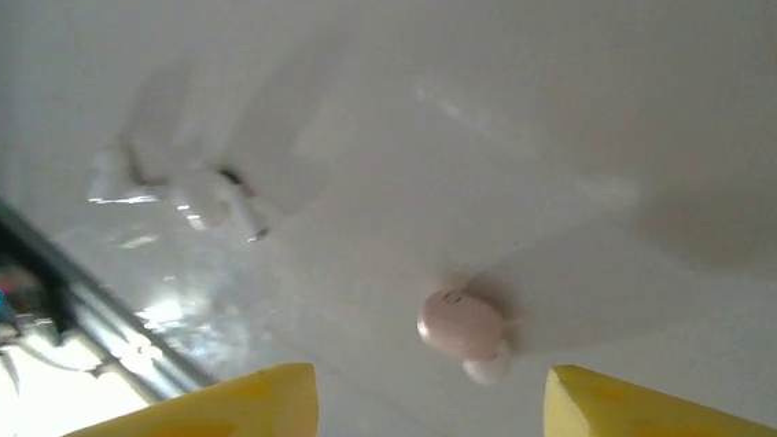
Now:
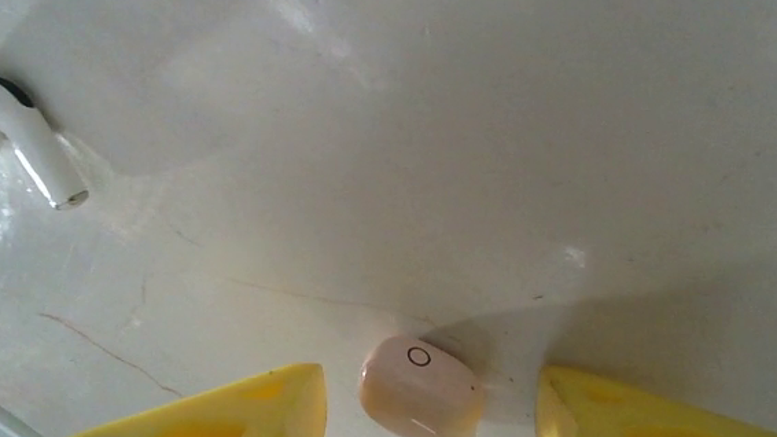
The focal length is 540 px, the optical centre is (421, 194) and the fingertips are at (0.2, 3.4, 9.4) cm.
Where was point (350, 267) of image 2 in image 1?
[406, 246]
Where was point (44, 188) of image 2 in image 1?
[247, 229]
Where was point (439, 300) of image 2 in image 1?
[459, 257]
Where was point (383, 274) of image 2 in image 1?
[424, 246]
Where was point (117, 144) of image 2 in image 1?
[279, 197]
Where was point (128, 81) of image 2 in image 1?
[279, 158]
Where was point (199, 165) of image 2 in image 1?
[320, 198]
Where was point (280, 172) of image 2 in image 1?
[358, 192]
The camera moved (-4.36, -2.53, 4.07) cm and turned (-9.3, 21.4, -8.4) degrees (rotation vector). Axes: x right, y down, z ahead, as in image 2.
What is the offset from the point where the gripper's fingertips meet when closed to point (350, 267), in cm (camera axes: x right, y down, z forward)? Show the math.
Match in image 1: (406, 246)
Lens distortion: small
Corrected for the turn = (406, 246) rotated by (9.3, -21.4, 8.4) degrees = (191, 139)
Shift in x = 191 − 350 = -159 px
Pixels from centre = 191 − 421 = -230 px
Depth = (focal length × move right − pixels from centre × move ahead) / shift = (540 × (-4.36) − (-230) × 4.07) / (-159) = (-2354.4 − (-936.1)) / (-159) = -1418.3 / (-159) = 8.9 cm
Right of the camera = (x − centre x) × depth / focal length = (350 − 421) × 8.9 / 540 = -1.2 cm
Down from the camera = (y − centre y) × depth / focal length = (267 − 194) × 8.9 / 540 = 1.2 cm
From the fingertips = (right, down, depth) − fingertips = (-1.2, 1.2, 8.9) − (0.2, 3.4, 9.4) = (-1.4, -2.2, -0.5) cm
Would closing now pinch that exact spot? no
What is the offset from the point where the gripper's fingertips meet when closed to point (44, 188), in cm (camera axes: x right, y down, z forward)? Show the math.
Match in image 1: (247, 229)
Lens distortion: small
Corrected for the turn = (247, 229) rotated by (9.3, -21.4, 8.4) degrees = (-20, 89)
Shift in y = 89 − 188 = -99 px
Pixels from centre = 89 − 194 = -105 px
Depth = (focal length × move down − pixels from centre × move ahead) / shift = (540 × (-2.53) − (-105) × 4.07) / (-99) = (-1366.2 − (-427.35)) / (-99) = -938.85 / (-99) = 9.5 cm
Right of the camera = (x − centre x) × depth / focal length = (44 − 421) × 9.5 / 540 = -6.6 cm
Down from the camera = (y − centre y) × depth / focal length = (188 − 194) × 9.5 / 540 = -0.1 cm
From the fingertips = (right, down, depth) − fingertips = (-6.6, -0.1, 9.5) − (0.2, 3.4, 9.4) = (-6.8, -3.5, 0.1) cm
Would closing now pinch that exact spot? no
